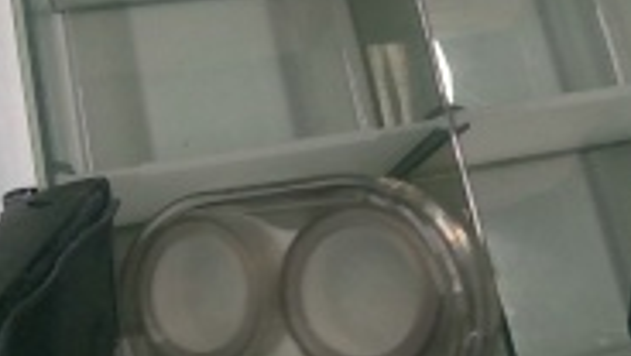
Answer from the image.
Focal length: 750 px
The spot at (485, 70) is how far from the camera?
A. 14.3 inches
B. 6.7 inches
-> B.
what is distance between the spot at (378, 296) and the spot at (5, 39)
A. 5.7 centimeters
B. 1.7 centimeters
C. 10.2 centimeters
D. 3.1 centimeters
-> C.
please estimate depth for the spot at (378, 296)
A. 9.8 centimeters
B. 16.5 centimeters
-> A.
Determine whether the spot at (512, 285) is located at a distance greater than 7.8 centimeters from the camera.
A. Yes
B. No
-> A.
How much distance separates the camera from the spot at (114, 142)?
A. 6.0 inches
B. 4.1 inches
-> A.
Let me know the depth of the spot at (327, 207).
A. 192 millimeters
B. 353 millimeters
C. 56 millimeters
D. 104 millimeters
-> D.
